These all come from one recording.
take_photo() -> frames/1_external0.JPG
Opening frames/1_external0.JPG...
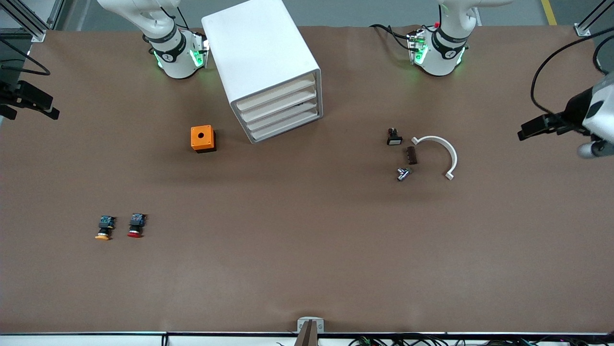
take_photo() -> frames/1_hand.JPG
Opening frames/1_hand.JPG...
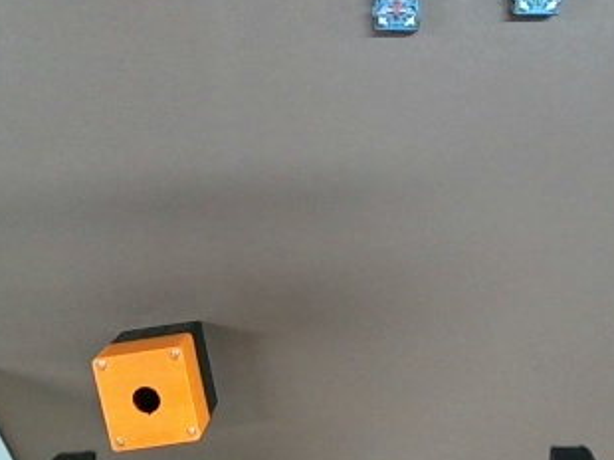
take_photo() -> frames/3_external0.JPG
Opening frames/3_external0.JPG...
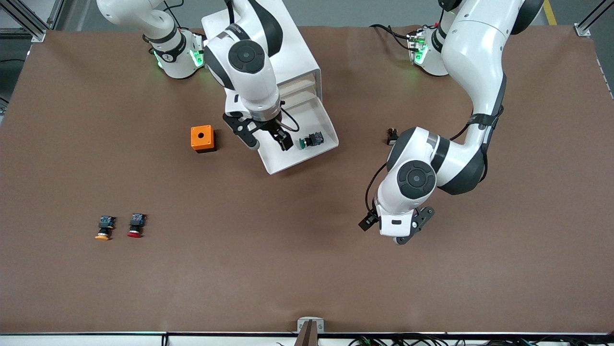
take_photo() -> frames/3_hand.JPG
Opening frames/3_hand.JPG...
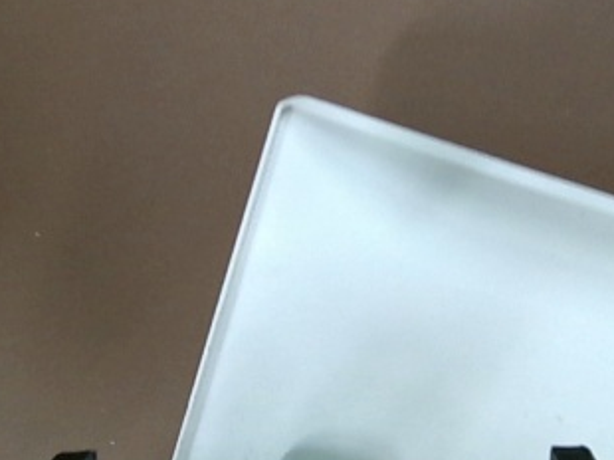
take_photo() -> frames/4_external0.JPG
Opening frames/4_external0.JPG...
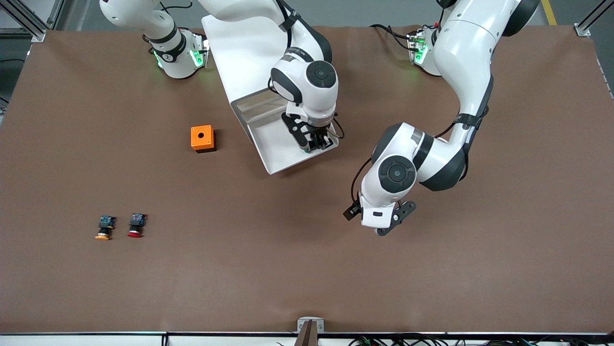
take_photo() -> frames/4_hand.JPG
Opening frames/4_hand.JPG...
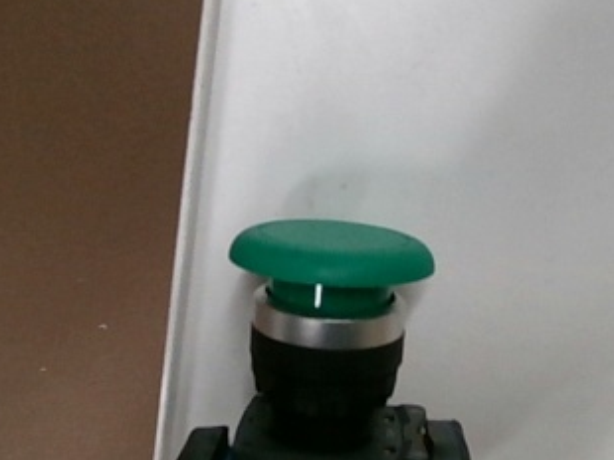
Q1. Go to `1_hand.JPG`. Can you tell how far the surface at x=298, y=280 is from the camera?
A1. I'd say 0.646 m.

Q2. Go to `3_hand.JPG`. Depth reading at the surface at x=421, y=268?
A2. 0.279 m or so.

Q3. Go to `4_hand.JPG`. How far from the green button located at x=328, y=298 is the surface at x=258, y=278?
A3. Around 0.038 m, point to point.

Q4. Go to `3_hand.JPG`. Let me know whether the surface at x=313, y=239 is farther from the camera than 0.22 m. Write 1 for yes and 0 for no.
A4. 1

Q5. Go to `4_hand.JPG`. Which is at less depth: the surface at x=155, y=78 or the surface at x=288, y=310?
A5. It looks like the surface at x=288, y=310 is nearer.

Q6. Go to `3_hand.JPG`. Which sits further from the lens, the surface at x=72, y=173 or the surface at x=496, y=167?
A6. The surface at x=72, y=173, by depth.

